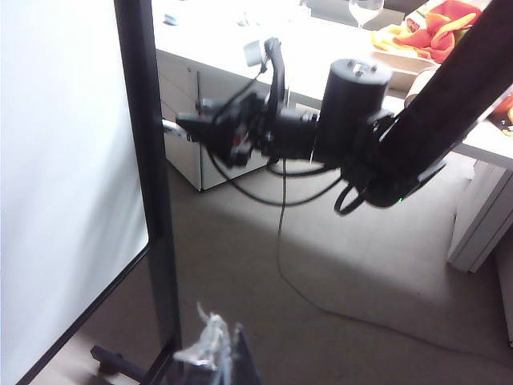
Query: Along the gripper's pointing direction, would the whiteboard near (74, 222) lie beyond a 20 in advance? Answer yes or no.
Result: No.
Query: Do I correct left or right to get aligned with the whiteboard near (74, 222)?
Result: Left.
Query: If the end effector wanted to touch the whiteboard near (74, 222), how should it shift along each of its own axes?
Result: Left: 7.5 in, down: 5.2 in and forward: 10.0 in.
